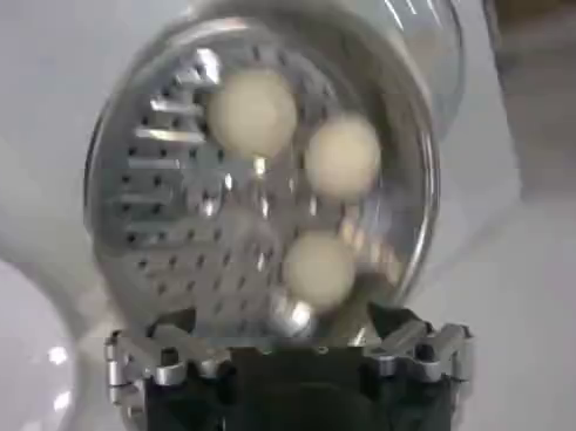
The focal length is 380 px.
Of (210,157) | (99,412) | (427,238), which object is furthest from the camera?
(99,412)

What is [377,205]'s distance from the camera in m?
0.402

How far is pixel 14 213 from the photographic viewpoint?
1.264 ft

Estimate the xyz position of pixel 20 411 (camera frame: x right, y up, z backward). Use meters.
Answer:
(-0.299, -0.219, -0.402)

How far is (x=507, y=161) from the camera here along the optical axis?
750 millimetres

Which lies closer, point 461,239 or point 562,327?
point 562,327

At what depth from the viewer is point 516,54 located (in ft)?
4.415

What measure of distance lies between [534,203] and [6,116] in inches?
33.72

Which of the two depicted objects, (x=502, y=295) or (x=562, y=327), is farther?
(x=502, y=295)

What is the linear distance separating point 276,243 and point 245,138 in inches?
4.44

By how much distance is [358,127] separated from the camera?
327mm

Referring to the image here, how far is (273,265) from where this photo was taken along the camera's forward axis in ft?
1.222

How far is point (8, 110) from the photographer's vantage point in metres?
0.374

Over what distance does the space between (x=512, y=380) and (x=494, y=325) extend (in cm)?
9.6

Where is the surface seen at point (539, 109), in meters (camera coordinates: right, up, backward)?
(0.709, 0.300, -1.120)

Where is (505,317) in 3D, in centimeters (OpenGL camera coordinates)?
(30.5, -14.4, -55.0)

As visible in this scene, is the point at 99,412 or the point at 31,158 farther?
the point at 99,412

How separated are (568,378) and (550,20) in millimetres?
1241

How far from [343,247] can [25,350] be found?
0.361m

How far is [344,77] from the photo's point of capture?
1.187 feet

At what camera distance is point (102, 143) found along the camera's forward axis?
273 millimetres

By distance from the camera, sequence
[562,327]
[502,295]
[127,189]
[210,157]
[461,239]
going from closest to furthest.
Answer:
1. [127,189]
2. [210,157]
3. [562,327]
4. [502,295]
5. [461,239]

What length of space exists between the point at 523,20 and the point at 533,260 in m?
1.063
